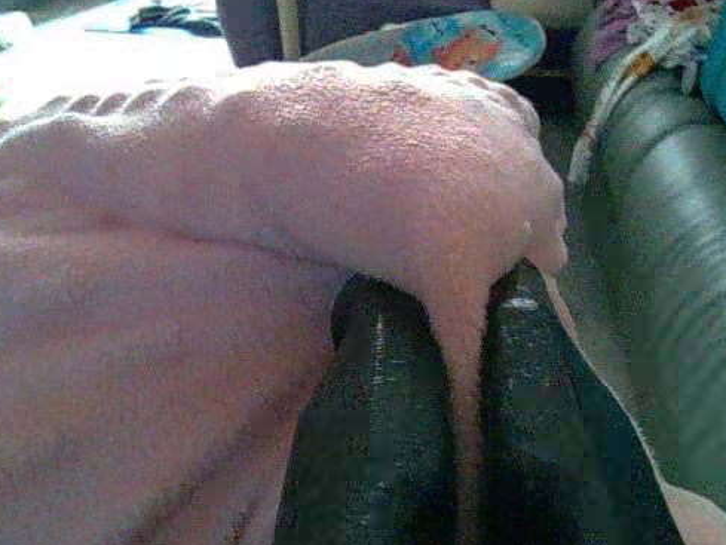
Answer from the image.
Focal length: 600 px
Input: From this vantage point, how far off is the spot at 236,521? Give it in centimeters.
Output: The spot at 236,521 sits about 8.3 cm away.
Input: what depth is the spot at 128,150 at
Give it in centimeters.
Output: It's 11.1 cm away.
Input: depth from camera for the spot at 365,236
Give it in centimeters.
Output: It's 7.5 cm away.
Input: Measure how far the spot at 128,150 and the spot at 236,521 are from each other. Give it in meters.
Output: They're about 0.067 m apart.
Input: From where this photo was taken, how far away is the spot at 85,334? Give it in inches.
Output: The camera is 3.9 in from the spot at 85,334.
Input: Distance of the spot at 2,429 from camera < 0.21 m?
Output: yes
